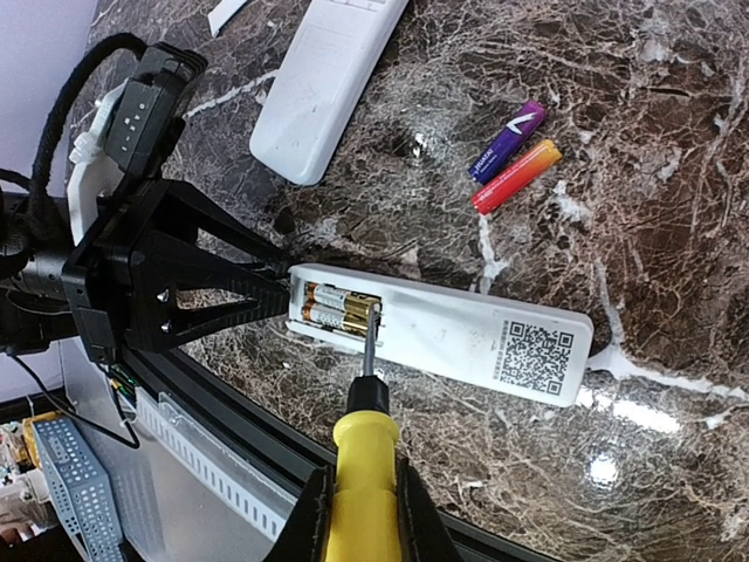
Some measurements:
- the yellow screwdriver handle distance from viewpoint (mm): 90
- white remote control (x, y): 468,334
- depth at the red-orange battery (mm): 150
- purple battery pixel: 506,141
